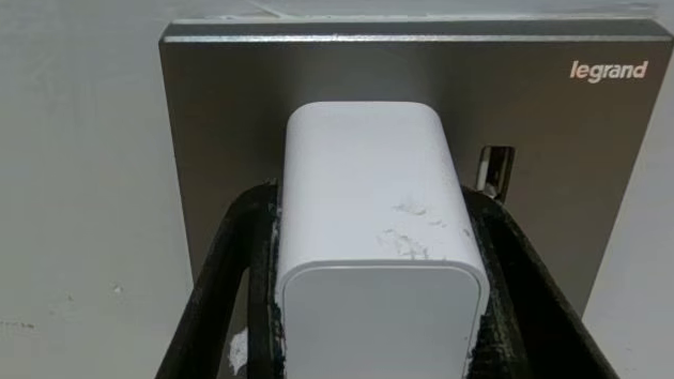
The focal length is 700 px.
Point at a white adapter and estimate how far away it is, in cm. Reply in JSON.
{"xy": [383, 289], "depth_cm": 9.9}
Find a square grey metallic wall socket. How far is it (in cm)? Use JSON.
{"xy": [540, 88], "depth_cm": 13.0}
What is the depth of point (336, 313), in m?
0.101
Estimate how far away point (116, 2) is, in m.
0.133
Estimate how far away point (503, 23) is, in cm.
13.1
